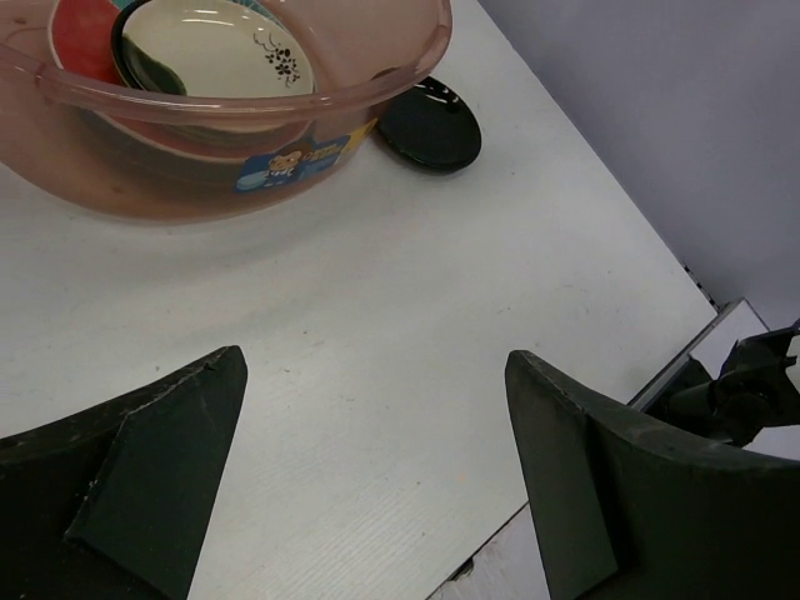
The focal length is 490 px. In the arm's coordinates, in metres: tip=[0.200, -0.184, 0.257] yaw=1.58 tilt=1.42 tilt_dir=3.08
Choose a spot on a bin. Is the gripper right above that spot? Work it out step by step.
Bin: at (150, 175)
Spot straight below the gripper: (236, 485)
Gap right in the image ~ -0.109 m
Gap up in the image ~ 0.226 m
Image right, in the arm's axes = (cos(yaw), sin(yaw)) = (cos(1.58), sin(1.58)) = (-0.009, 1.000)
Image up, in the arm's axes = (-sin(yaw), cos(yaw)) = (-1.000, -0.009)
Move = gap right * image right + gap up * image up = -0.109 * (-0.009, 1.000) + 0.226 * (-1.000, -0.009) = (-0.225, -0.111) m
Goal = tip + move = (0.200, -0.184) + (-0.225, -0.111) = (-0.025, -0.295) m
Distance to move = sqrt((-0.225)**2 + (-0.111)**2) = 0.251 m
Lined up (within 0.02 m)? 0.251 >= 0.02, so no
